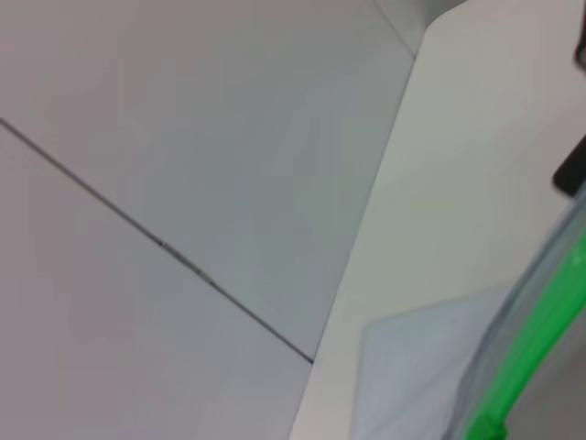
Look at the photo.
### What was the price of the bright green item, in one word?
Unknown

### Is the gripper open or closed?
I can't tell, because not enough of the gripper is in view.

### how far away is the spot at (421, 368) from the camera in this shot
14.3 inches, roughly.

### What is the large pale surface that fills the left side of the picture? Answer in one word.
Wall

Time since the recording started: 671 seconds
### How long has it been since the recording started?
671 seconds

